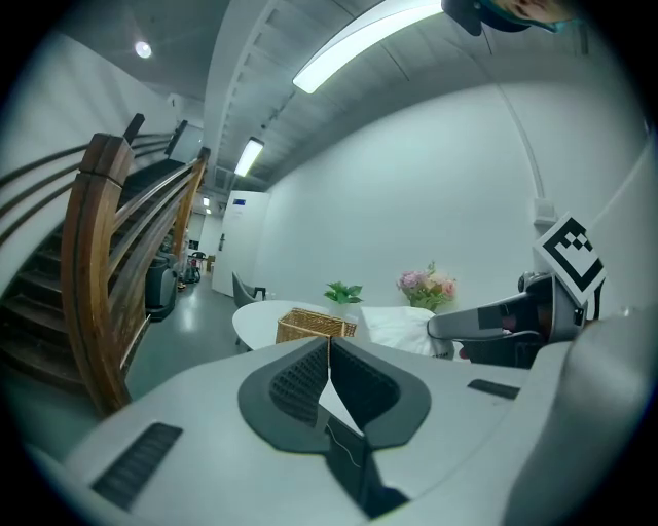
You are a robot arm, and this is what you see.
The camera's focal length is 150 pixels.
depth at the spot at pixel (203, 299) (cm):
230.7
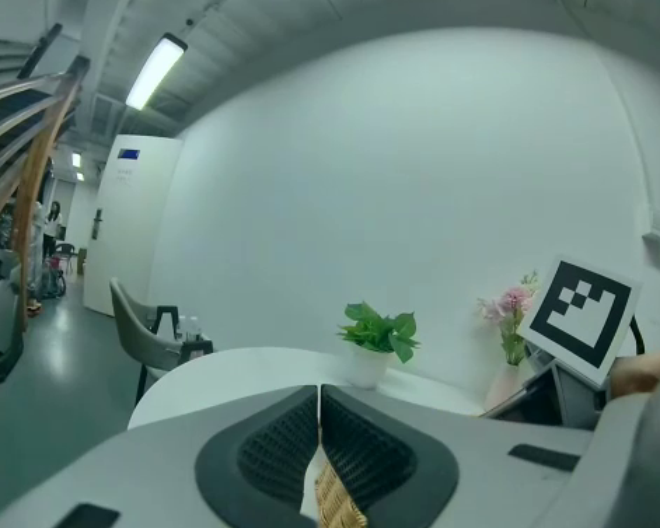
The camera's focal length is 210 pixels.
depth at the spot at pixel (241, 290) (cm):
100.8
